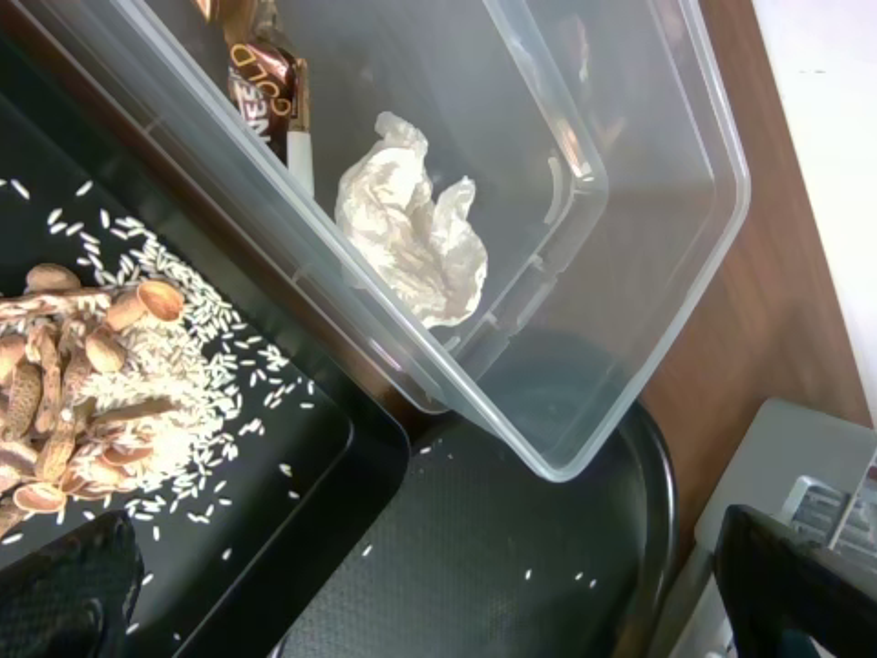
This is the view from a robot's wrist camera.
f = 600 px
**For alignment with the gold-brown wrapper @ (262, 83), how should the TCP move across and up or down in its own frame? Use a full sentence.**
The in-plane displacement from the gripper axis to the gold-brown wrapper @ (262, 83) amounts to 6.2 cm left and 5.8 cm up.

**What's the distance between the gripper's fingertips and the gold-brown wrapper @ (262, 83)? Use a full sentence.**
The Euclidean distance from the gripper fingertips to the gold-brown wrapper @ (262, 83) is 18.4 cm.

